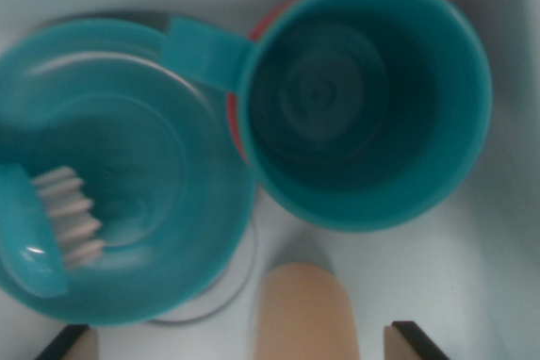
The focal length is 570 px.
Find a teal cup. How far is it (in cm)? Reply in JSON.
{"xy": [363, 90], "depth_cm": 16.9}
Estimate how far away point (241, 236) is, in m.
0.18
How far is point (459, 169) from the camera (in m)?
0.13
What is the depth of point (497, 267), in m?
0.17
